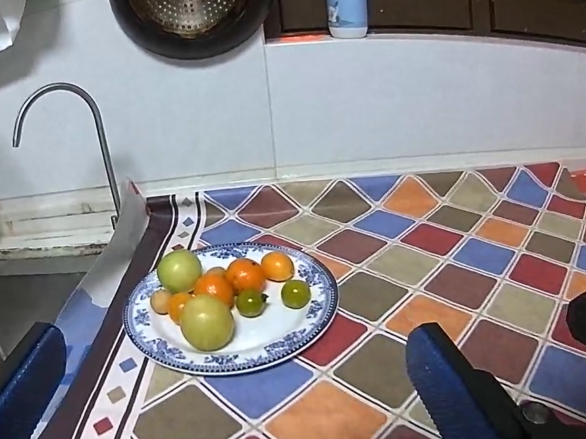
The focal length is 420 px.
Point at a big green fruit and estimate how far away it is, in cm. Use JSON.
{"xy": [178, 272], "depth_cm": 42.9}
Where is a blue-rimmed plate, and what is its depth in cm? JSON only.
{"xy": [268, 338], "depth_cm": 37.0}
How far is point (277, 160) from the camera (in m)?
0.628
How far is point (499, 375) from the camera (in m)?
0.279
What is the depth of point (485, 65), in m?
0.553
